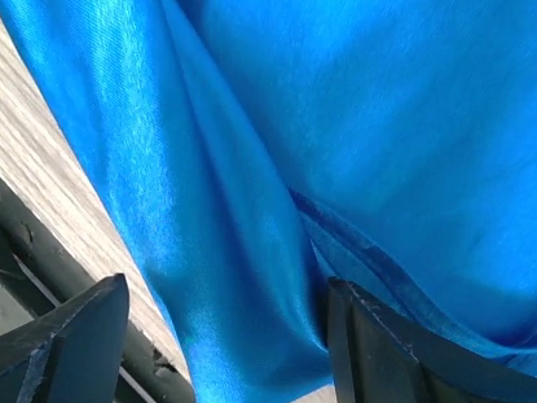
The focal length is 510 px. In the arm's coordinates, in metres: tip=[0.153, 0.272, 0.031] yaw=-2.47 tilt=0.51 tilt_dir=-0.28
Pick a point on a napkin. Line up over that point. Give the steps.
Napkin: pixel (247, 298)
Going straight down, the gripper lands at: (226, 293)
Gap right in the image: about 0.008 m
Gap up in the image: about 0.002 m
Image right, in the arm's axes = (cos(yaw), sin(yaw)) = (cos(-2.47), sin(-2.47)) = (-0.783, -0.622)
Image up, in the arm's axes = (-sin(yaw), cos(yaw)) = (0.622, -0.783)
Move = gap right * image right + gap up * image up = 0.008 * (-0.783, -0.622) + 0.002 * (0.622, -0.783) = (-0.005, -0.007) m
Goal = tip + move = (0.153, 0.272) + (-0.005, -0.007) = (0.148, 0.265) m
Length of the move = sqrt((-0.005)^2 + (-0.007)^2) = 0.009 m
Lined up to begin with (within 0.02 m)? 0.009 < 0.02, so yes
